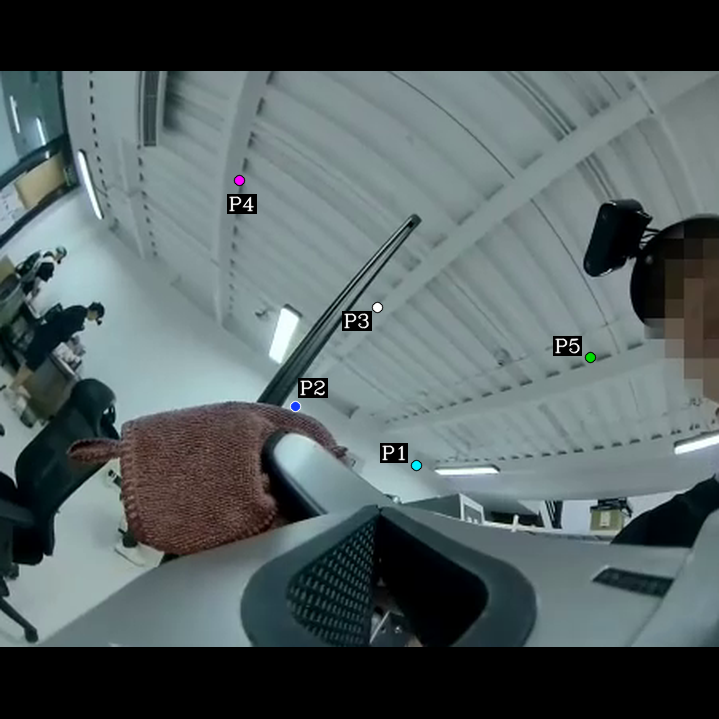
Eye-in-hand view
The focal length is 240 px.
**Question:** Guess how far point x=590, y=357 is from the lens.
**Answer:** Approximately 1.42m

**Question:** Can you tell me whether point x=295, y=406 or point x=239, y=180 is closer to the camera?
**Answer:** Point x=239, y=180

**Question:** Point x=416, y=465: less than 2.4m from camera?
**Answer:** No

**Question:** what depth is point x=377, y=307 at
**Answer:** Approximately 2.10m

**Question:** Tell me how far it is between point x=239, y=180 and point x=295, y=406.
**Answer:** Approximately 2.94m

